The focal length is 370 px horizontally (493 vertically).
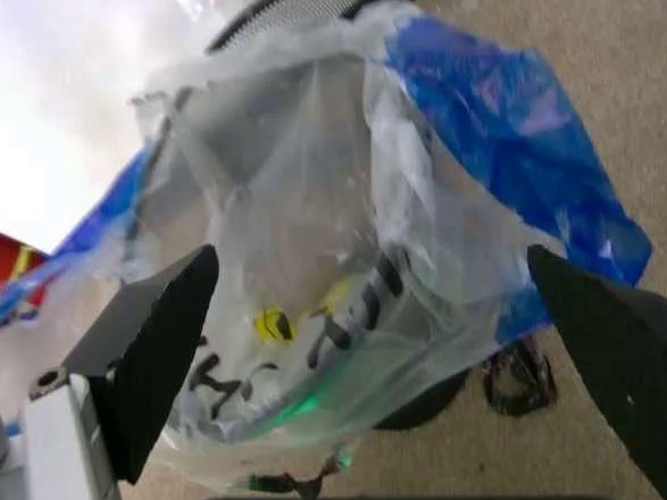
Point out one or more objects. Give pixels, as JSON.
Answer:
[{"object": "bagged bin", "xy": [336, 283]}]

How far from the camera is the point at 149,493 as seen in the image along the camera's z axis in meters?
0.555

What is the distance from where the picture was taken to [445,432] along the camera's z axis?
37.9 cm

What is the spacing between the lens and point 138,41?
542mm

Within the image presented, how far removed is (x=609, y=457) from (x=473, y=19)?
41.8 centimetres

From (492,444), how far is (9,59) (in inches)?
28.88

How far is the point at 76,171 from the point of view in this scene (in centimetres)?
68.8

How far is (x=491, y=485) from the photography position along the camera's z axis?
34.5 cm

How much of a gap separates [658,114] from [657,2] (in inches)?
4.11

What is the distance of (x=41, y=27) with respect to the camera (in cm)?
50.8

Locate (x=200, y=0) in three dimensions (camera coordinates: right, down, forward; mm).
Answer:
(-166, -234, 459)

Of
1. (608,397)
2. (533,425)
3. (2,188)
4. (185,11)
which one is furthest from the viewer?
(2,188)

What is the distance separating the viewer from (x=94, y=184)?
719mm

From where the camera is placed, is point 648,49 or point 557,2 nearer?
point 648,49

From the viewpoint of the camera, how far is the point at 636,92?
1.236 ft

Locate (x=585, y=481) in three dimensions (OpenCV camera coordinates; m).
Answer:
(0.215, 0.148, 0.312)

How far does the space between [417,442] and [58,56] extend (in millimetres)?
631

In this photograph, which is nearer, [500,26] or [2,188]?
[500,26]
